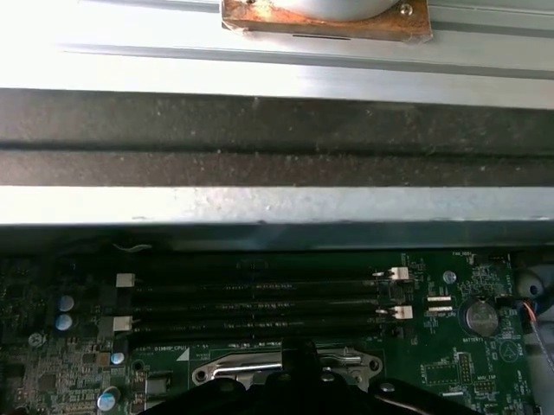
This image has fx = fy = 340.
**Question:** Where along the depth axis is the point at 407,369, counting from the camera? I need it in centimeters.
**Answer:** 19.1cm

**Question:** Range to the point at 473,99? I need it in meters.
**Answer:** 0.257m

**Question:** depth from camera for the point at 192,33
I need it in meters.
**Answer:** 0.240m

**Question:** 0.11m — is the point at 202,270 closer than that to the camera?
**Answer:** no

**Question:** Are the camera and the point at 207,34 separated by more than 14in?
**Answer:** no

